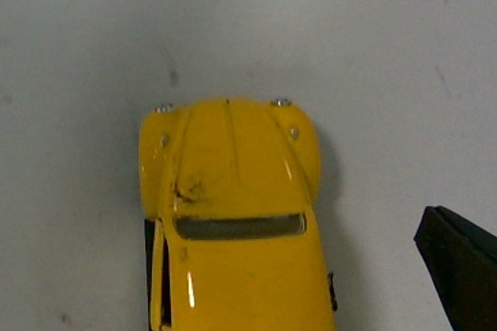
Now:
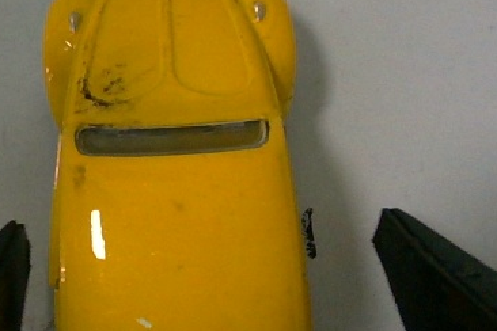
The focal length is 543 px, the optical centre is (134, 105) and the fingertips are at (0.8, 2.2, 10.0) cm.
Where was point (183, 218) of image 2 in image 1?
[254, 283]
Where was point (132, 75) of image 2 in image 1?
[209, 180]
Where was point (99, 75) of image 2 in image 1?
[186, 180]
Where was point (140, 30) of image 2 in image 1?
[212, 148]
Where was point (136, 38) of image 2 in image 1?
[210, 153]
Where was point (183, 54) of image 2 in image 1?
[244, 166]
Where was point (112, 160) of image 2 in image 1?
[204, 243]
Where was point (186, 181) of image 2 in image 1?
[255, 257]
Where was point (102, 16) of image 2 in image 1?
[184, 137]
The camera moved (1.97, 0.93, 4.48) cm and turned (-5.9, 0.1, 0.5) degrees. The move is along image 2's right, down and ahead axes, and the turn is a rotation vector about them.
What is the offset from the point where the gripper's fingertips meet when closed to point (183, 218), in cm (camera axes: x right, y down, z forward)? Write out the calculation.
Match in image 1: (254, 283)
Lens distortion: small
With the camera's turn undone = (254, 283) rotated by (5.9, -0.1, -0.5) degrees = (251, 222)
Shift in x = 251 − 183 = 68 px
Pixels from centre = 251 − 134 = 117 px
Depth = (focal length × move right − pixels from centre × move ahead) ÷ shift = (543 × 1.97 − 117 × 4.48) ÷ 68 = (1069.71 − 524.16) ÷ 68 = 545.55 ÷ 68 = 8.0 cm
Right of the camera = (x − centre x) × depth ÷ focal length = (183 − 134) × 8.0 ÷ 543 = 0.7 cm
Down from the camera = (y − centre y) × depth ÷ focal length = (218 − 105) × 8.0 ÷ 543 = 1.7 cm
Offset = (right, down, depth) − fingertips = (0.7, 1.7, 8.0) − (0.8, 2.2, 10.0) = (-0.1, -0.5, -2.0) cm
Would closing now pinch that exact spot? maybe
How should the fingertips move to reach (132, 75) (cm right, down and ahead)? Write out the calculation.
Match in image 1: (209, 180)
Lens distortion: small
With the camera's turn undone = (209, 180) rotated by (5.9, -0.1, -0.5) degrees = (208, 123)
Shift in x = 208 − 132 = 76 px
Pixels from centre = 208 − 134 = 74 px
Depth = (focal length × move right − pixels from centre × move ahead) ÷ shift = (543 × 1.97 − 74 × 4.48) ÷ 76 = (1069.71 − 331.52) ÷ 76 = 738.19 ÷ 76 = 9.7 cm
Right of the camera = (x − centre x) × depth ÷ focal length = (132 − 134) × 9.7 ÷ 543 = 0.0 cm
Down from the camera = (y − centre y) × depth ÷ focal length = (75 − 105) × 9.7 ÷ 543 = -0.5 cm
Offset = (right, down, depth) − fingertips = (0.0, -0.5, 9.7) − (0.8, 2.2, 10.0) = (-0.8, -2.7, -0.3) cm
Would closing now pinch that exact spot? no
